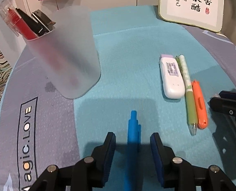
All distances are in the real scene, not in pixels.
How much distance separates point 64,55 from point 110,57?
0.098 m

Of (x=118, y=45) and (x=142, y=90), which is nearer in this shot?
(x=142, y=90)

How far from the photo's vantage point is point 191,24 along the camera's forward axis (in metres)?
0.250

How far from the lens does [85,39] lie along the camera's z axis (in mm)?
114

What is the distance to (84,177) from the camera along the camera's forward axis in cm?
6.0

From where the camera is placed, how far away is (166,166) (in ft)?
0.207

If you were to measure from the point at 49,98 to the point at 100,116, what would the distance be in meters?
0.083

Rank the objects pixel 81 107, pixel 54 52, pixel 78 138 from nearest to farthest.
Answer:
pixel 54 52 < pixel 78 138 < pixel 81 107

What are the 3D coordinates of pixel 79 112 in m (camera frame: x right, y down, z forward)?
(-0.047, 0.019, 0.145)

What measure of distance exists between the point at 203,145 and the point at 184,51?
0.163 metres

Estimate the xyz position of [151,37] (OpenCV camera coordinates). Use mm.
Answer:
(61, -113, 219)

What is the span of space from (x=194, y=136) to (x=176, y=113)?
0.035 metres

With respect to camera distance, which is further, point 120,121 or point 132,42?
point 132,42

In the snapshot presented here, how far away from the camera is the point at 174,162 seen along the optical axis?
6.4 cm

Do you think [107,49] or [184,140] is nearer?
[184,140]

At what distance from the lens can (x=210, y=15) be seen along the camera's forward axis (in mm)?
220

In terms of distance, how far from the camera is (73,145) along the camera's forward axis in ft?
0.402

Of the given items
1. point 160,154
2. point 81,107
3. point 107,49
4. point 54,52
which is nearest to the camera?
point 160,154

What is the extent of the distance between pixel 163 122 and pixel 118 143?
2.08 inches

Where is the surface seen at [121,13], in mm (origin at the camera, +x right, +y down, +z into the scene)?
(3, -228, 300)

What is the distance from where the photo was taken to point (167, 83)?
0.134 m

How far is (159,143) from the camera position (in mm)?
89

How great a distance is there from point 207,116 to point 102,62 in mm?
160
